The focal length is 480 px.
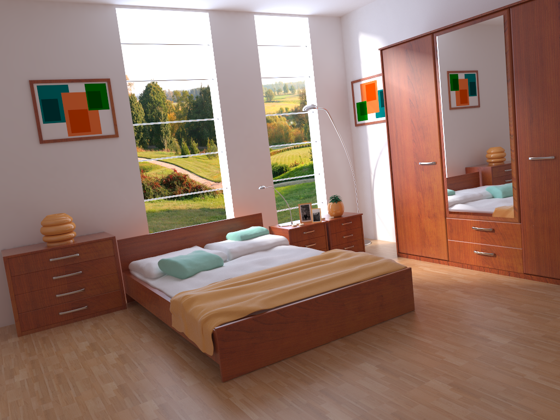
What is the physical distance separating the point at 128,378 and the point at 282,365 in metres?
0.87

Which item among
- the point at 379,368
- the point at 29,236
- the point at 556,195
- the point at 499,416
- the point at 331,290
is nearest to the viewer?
the point at 499,416

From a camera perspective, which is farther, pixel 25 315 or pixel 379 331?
pixel 25 315

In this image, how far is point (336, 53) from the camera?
558cm

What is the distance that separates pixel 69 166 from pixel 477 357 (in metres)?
3.46

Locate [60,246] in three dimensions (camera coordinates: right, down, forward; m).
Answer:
(-1.70, 0.28, 3.76)

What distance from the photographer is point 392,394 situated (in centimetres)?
224

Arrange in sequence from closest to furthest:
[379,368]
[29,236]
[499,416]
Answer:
[499,416], [379,368], [29,236]

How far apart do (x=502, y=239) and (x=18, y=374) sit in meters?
3.50

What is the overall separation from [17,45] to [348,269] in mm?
3173

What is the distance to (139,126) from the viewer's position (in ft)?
21.4

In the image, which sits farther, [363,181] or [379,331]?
[363,181]

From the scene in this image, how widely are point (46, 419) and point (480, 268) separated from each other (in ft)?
10.7

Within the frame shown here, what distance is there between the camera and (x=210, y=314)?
2.64m

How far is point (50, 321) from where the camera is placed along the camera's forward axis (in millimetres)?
3758

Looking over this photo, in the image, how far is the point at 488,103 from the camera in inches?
144

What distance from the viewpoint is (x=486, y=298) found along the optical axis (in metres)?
3.33

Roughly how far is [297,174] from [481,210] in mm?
3817

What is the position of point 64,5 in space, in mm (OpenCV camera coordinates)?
(-1810, -1718, 4069)

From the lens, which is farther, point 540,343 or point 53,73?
point 53,73

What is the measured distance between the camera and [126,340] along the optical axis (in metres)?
3.32

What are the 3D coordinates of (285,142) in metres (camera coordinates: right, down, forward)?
(0.09, -1.02, 7.31)

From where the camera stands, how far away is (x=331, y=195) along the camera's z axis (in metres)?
5.63
